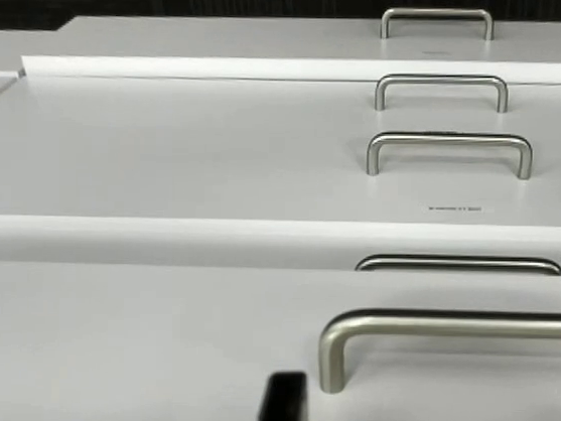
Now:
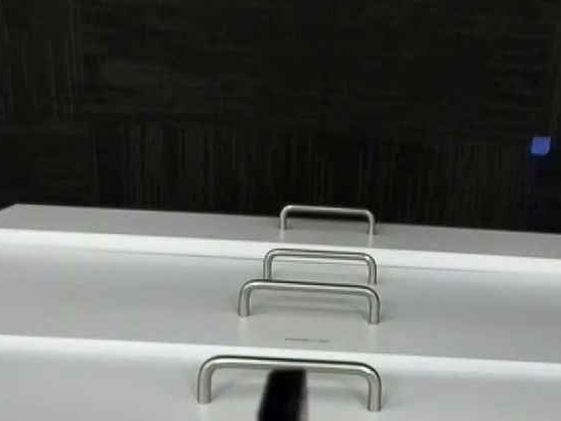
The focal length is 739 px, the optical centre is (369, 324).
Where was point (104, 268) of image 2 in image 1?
[194, 105]
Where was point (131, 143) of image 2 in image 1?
out of view
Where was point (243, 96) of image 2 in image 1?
out of view
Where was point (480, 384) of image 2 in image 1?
out of view
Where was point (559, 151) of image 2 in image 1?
out of view
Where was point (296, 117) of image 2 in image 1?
out of view
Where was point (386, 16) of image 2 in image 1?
out of view
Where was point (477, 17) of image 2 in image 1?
out of view
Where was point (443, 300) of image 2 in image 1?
out of view
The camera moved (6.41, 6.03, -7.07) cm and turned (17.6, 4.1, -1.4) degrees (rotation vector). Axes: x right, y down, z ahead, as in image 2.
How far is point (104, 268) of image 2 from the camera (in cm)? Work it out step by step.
In image 1: (194, 105)
Lens distortion: small
Without the rotation = (194, 105) rotated by (-17.6, -4.1, 1.4) degrees = (148, 332)
Parallax in y = 332 - 268 = 64 px
Pixels from centre = 332 - 324 = 8 px
Depth = (focal length · move down - pixels from centre · move ahead) / parallax = (739 · 6.03 - 8 · (-7.07)) / 64 = (4456.17 - (-56.56)) / 64 = 4512.73 / 64 = 70.5 cm
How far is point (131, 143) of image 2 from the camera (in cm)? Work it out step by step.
In image 1: out of view, so can't triangulate
Depth ≈ 100.0 cm
